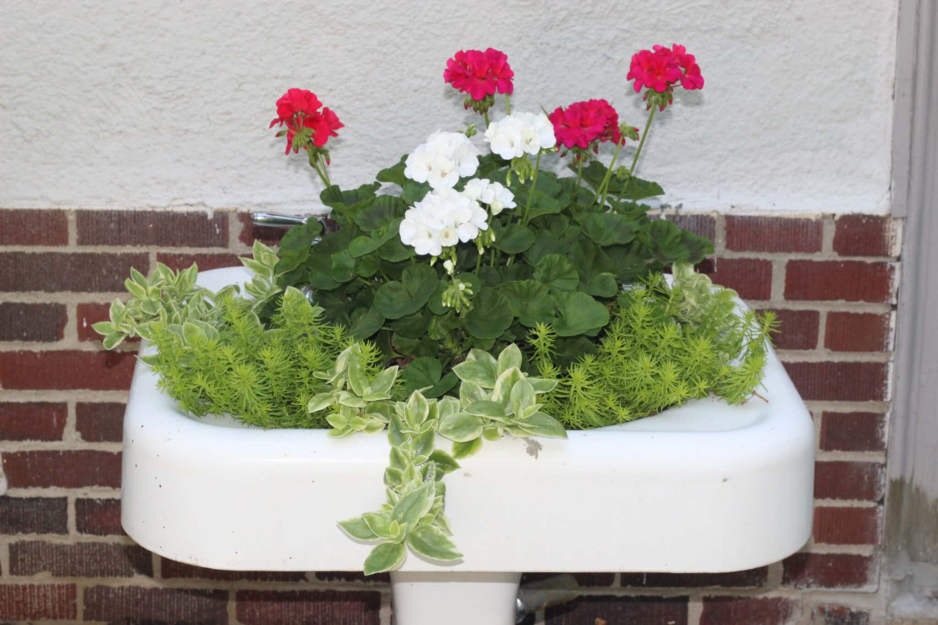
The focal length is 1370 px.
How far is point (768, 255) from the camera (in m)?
2.050
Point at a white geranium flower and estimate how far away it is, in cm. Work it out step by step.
Location: (442, 159)
Edges: (404, 171), (477, 149)
Apparent size = sqrt((477 - 404)**2 + (171 - 149)**2) = 76 px
Physical size ~ 8.2 cm
Depth = focal length * physical size / apparent size = 1370 * 8.2 / 76 = 147.8 cm
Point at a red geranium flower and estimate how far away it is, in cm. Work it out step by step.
Location: (665, 69)
Edges: (629, 67), (700, 70)
Apparent size = sqrt((700 - 629)**2 + (70 - 67)**2) = 71 px
Physical size ~ 8.1 cm
Depth = focal length * physical size / apparent size = 1370 * 8.1 / 71 = 156.3 cm
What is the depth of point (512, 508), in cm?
133.7
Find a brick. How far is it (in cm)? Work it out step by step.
Location: (152, 228)
Edges: (79, 228), (227, 230)
Apparent size = sqrt((227 - 79)**2 + (230 - 228)**2) = 148 px
Physical size ~ 22.0 cm
Depth = focal length * physical size / apparent size = 1370 * 22.0 / 148 = 203.6 cm
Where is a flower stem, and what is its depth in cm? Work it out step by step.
Location: (640, 149)
Edges: (624, 192), (654, 107)
Apparent size = sqrt((654 - 624)**2 + (192 - 107)**2) = 90 px
Physical size ~ 10.8 cm
Depth = focal length * physical size / apparent size = 1370 * 10.8 / 90 = 164.4 cm
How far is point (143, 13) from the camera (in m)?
1.945
